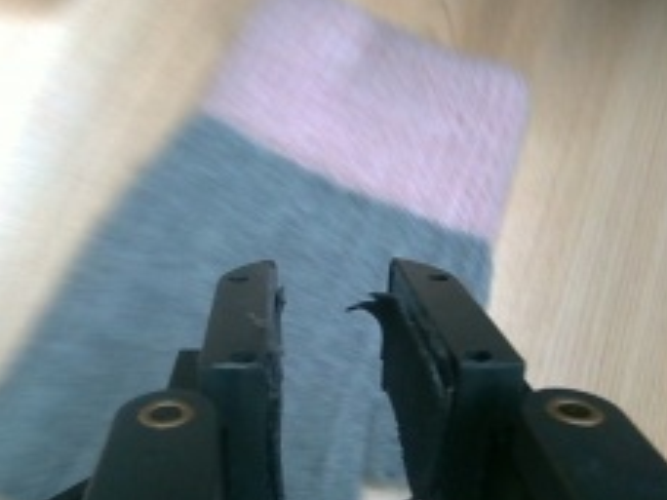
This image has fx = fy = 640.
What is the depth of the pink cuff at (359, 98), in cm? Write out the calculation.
Physical size ≈ 8.3 cm
Endpoints: (236, 47), (514, 164)
Apparent size = sqrt((514 - 236)^2 + (164 - 47)^2) = 302 px
Depth = focal length * physical size / apparent size = 640 * 8.3 / 302 = 17.6 cm
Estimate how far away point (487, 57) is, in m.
0.197
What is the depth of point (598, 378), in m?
0.181
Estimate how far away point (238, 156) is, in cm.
15.4
